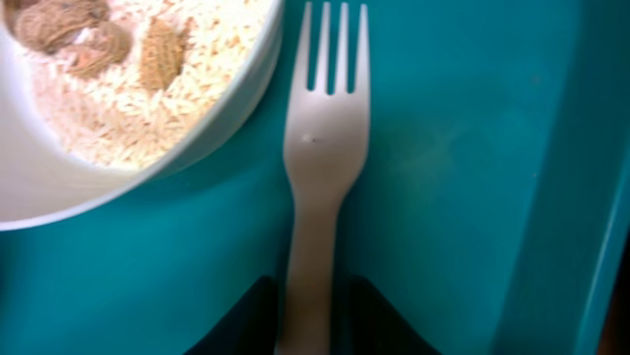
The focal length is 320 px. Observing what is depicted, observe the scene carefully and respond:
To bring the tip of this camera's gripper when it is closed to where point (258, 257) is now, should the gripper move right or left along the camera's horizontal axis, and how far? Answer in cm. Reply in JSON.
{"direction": "left", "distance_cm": 1.7}

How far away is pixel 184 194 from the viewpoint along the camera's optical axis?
10.7 centimetres

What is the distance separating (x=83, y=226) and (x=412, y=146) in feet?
0.377

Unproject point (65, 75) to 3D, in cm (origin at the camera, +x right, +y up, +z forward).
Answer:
(-8.0, 3.3, 10.3)

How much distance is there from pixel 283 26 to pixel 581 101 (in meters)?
0.091

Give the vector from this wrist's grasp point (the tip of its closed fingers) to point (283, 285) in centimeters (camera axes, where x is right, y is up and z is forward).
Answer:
(-0.9, 0.1, 0.5)

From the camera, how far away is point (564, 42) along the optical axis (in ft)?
0.315

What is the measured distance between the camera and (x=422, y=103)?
0.100 metres

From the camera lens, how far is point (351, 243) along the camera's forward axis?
0.328 ft

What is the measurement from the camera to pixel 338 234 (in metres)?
0.099

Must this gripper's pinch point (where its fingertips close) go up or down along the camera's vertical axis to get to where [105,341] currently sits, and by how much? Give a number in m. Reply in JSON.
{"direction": "down", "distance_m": 0.022}

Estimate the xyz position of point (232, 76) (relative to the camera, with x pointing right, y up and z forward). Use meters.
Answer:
(-0.023, 0.029, 0.094)

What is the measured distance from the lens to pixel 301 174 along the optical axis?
98mm

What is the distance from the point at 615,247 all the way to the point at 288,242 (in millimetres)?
86

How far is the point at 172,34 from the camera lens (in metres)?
0.096

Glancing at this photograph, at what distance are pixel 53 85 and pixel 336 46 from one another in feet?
0.305

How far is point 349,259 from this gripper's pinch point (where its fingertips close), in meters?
0.016

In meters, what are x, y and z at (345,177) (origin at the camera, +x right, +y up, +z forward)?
(0.010, 0.000, 0.097)

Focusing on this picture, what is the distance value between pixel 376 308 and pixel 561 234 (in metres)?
0.058

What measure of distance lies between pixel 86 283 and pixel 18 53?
8.0 cm

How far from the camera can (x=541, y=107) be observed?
0.317ft

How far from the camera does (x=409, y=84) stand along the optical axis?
0.101 meters
